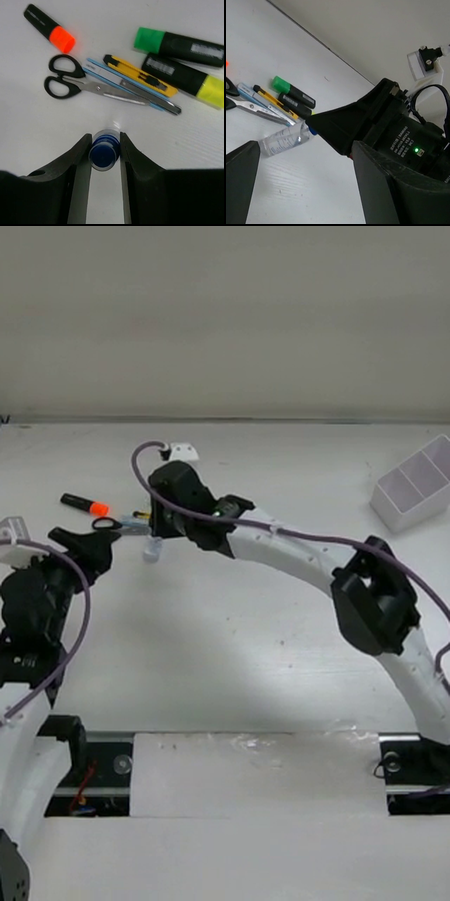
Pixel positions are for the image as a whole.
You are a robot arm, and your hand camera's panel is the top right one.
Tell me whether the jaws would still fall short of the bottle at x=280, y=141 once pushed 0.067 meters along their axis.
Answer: yes
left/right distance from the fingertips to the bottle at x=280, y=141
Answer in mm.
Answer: 42 millimeters left
